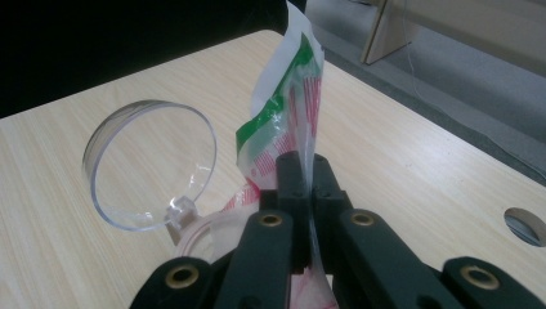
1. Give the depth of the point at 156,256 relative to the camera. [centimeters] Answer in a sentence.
In this image, the depth of the point at 156,256 is roughly 27.2 centimeters.
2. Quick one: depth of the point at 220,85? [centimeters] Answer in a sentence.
The depth of the point at 220,85 is 45.7 centimeters.
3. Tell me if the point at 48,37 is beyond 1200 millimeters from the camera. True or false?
false
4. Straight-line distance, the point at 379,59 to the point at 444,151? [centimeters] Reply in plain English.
Straight-line distance, the point at 379,59 to the point at 444,151: 157.4 centimeters.
